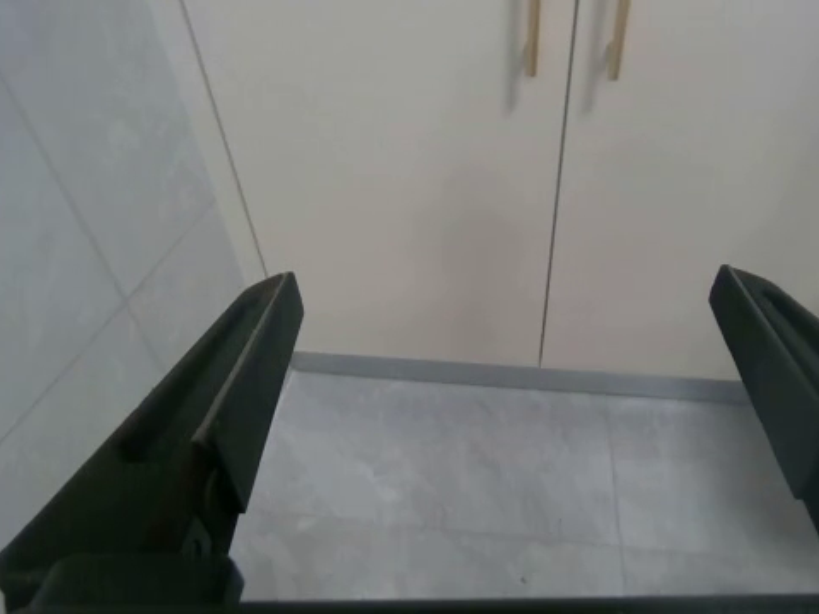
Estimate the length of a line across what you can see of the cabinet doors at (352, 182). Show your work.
Real size ≈ 40.3 cm
Edge pixels: (241, 182), (555, 182)
Size in pixels = 555 - 241 = 314 px
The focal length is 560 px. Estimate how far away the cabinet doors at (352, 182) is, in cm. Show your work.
Distance from the camera = focal length · real size / size in pixels = 560 · 40.3 / 314 = 71.9 cm
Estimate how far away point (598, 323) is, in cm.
85.0
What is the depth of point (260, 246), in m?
0.789
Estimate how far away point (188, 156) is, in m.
0.664
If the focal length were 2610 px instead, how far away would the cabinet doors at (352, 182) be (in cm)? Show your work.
Distance from the camera = focal length · real size / size in pixels = 2610 · 40.3 / 314 = 335.0 cm
